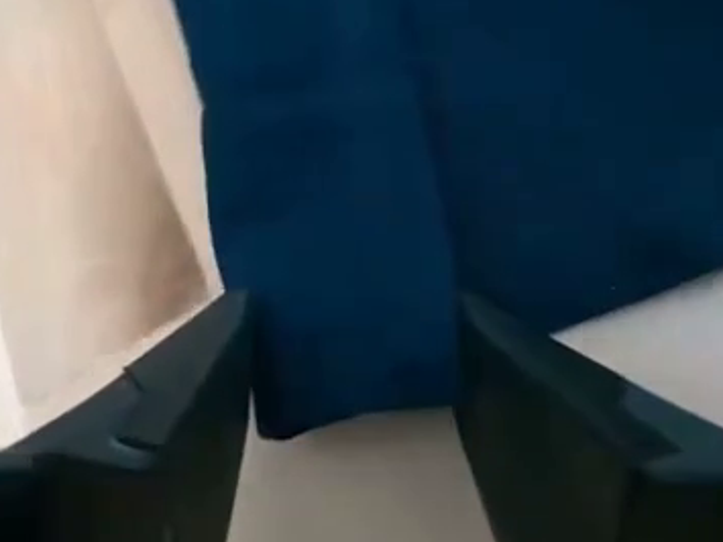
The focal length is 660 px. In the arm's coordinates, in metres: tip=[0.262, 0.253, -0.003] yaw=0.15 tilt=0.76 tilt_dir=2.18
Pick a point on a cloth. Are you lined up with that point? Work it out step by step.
Cloth: at (563, 45)
Spot straight below the gripper: (357, 316)
Offset right in the image ≈ 0.037 m
Offset up in the image ≈ 0.046 m
Image right, in the arm's axes = (cos(yaw), sin(yaw)) = (cos(0.15), sin(0.15)) = (0.989, 0.149)
Image up, in the arm's axes = (-sin(yaw), cos(yaw)) = (-0.149, 0.989)
Move = offset right · image right + offset up · image up = 0.037 · (0.989, 0.149) + 0.046 · (-0.149, 0.989) = (0.030, 0.051) m
Target = tip + move = (0.262, 0.253) + (0.030, 0.051) = (0.292, 0.304) m
Distance to move = √(0.030² + 0.051²) = 0.059 m
Lined up (within 0.02 m)? 0.059 ≥ 0.02, so no
